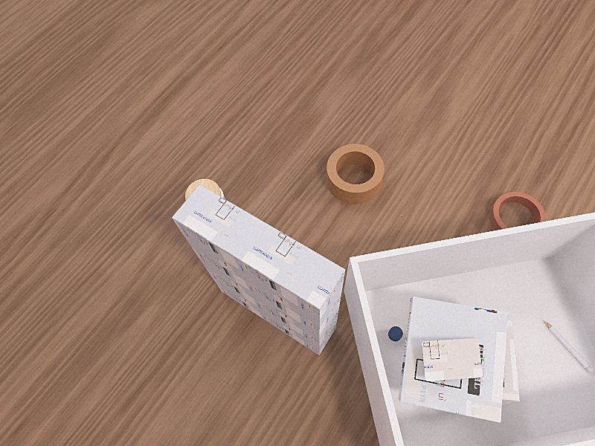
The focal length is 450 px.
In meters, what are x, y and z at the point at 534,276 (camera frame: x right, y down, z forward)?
(0.430, 0.096, 0.812)

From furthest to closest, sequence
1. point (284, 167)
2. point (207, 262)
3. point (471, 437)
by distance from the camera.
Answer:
point (284, 167) → point (471, 437) → point (207, 262)

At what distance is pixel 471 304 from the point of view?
2.609 ft

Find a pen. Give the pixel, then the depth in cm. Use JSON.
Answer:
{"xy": [569, 348], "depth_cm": 74.8}

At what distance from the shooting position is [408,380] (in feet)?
2.124

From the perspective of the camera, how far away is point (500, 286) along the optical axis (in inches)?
31.76

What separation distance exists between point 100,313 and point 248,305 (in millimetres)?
283

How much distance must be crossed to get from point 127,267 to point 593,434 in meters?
0.792

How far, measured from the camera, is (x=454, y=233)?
0.857 m

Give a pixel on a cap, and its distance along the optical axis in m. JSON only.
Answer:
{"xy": [395, 334], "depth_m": 0.764}

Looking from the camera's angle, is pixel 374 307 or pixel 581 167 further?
pixel 581 167

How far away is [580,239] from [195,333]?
67.2cm

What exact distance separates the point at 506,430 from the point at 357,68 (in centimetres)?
79.2

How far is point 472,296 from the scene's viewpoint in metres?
0.801

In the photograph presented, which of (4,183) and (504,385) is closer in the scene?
(504,385)

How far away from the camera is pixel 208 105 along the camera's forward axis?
1016 millimetres

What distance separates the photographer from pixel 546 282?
806mm

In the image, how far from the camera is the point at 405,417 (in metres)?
0.722

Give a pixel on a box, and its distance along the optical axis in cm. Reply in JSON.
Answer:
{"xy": [264, 267], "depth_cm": 51.0}

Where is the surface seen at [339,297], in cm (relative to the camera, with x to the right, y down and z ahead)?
(5.6, 10.0, 59.7)
